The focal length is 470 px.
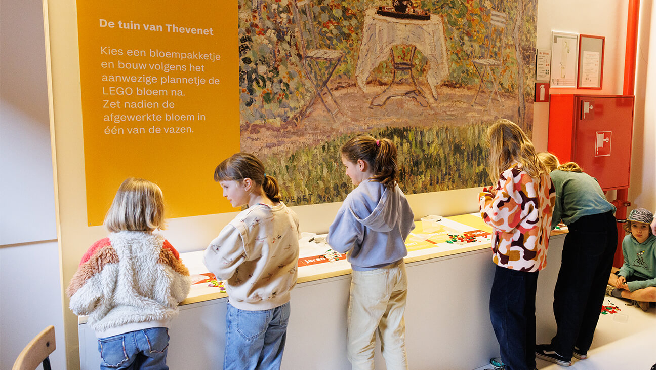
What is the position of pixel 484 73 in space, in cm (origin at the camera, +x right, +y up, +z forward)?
(117, 83, 355)

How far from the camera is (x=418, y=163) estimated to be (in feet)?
11.0

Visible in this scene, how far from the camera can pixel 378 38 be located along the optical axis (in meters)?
3.06

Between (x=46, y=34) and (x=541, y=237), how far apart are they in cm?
266

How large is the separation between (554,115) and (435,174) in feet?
4.22

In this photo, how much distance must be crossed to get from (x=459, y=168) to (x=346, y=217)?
169 cm

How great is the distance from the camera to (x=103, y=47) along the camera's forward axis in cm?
228

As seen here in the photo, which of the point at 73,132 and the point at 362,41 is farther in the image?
the point at 362,41

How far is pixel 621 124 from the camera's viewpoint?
13.4 feet

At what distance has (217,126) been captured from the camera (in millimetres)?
2594

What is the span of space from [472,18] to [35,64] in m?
2.79

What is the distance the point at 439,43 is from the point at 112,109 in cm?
217

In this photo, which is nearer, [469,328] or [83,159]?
[83,159]

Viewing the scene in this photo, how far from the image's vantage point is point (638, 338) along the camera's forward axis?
3.28 m

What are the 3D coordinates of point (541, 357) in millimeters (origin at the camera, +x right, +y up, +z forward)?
(1369, -1103, 3047)

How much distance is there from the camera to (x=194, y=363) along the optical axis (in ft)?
6.80

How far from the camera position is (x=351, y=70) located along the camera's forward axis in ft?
9.80

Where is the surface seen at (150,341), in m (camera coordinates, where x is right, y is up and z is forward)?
(-0.67, -0.59, 1.79)

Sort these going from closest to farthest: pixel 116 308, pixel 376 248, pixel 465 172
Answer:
1. pixel 116 308
2. pixel 376 248
3. pixel 465 172

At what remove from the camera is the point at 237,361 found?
6.44 feet

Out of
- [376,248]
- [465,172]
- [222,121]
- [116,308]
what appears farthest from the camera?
[465,172]

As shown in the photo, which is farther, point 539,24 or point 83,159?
point 539,24

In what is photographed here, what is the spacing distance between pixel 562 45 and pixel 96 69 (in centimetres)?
351
